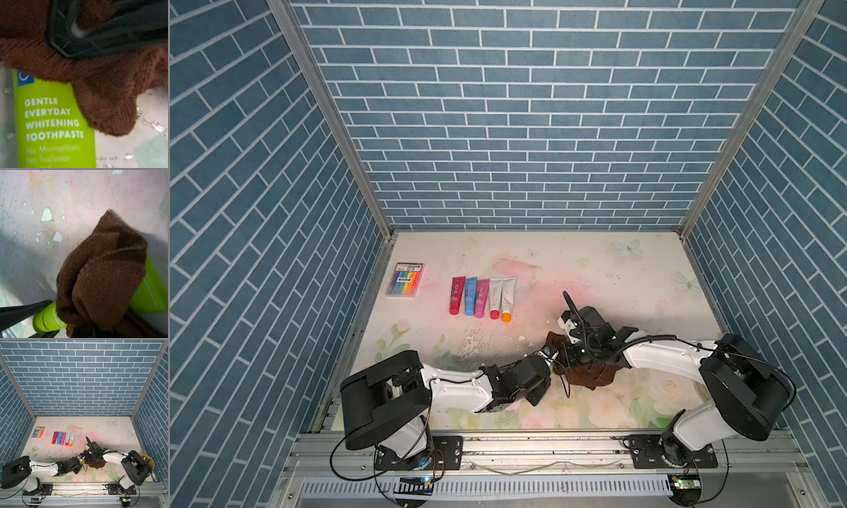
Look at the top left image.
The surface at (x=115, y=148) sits 11 cm from the camera.
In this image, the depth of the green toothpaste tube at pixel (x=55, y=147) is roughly 8 cm.
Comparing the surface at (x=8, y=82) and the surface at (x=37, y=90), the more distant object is the surface at (x=8, y=82).
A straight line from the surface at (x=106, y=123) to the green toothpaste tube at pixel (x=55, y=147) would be 2 cm long.
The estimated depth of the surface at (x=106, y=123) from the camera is 9 cm.
